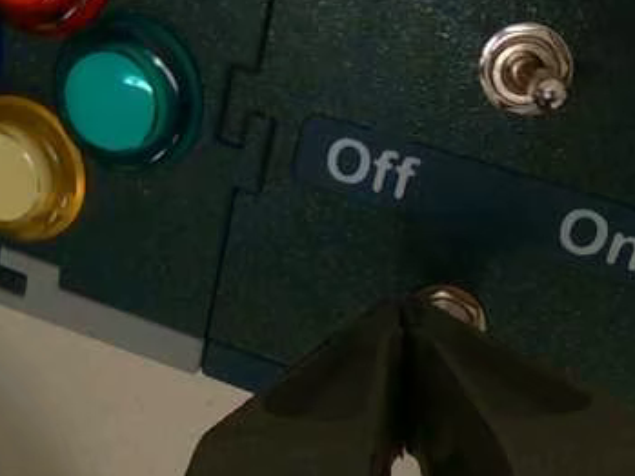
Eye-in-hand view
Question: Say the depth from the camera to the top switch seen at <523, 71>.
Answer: around 139 mm

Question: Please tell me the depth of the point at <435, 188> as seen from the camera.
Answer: around 151 mm

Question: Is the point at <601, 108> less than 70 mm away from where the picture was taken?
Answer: nope

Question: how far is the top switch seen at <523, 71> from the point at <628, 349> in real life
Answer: around 58 mm

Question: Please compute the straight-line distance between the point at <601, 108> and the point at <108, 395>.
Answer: around 215 mm

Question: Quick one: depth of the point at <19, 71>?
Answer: around 171 mm

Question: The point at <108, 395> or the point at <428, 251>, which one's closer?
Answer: the point at <428, 251>

